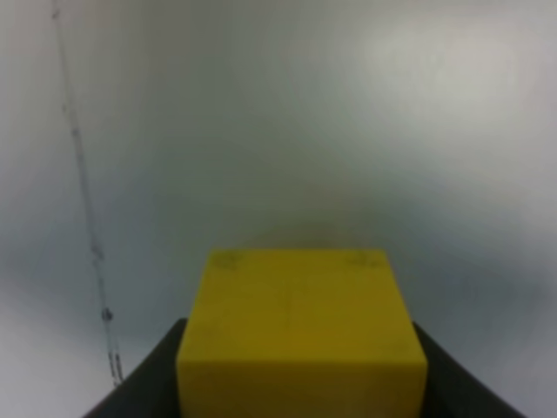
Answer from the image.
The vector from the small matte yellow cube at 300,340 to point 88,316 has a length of 9 cm.
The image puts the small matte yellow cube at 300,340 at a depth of 10 cm.
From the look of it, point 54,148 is 14 cm from the camera.
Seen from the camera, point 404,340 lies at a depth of 10 cm.
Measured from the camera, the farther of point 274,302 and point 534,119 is point 534,119.
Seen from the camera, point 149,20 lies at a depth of 13 cm.
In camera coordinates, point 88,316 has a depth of 16 cm.
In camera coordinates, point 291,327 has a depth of 10 cm.
